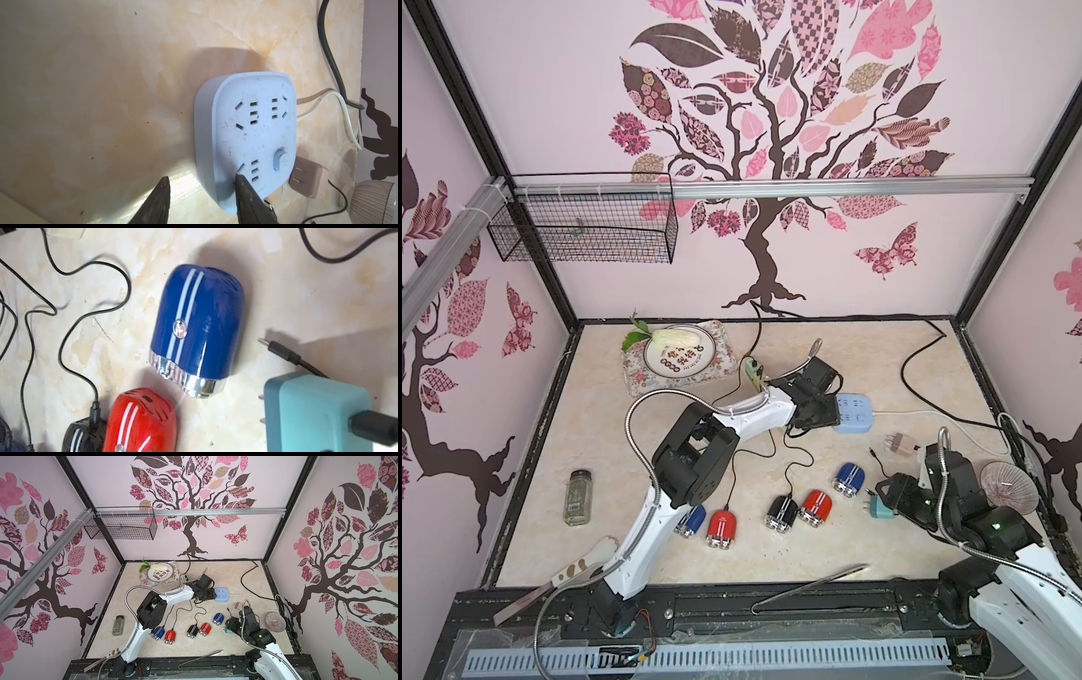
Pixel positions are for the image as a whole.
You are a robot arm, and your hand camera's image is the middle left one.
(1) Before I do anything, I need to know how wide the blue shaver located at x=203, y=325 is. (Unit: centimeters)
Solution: My estimate is 5.2 centimeters.
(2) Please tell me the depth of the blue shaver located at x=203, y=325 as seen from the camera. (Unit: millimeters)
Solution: 163 millimeters from the camera.
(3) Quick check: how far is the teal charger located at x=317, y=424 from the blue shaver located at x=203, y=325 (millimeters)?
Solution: About 76 millimeters apart.
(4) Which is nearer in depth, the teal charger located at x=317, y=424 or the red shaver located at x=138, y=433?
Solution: It's the teal charger.
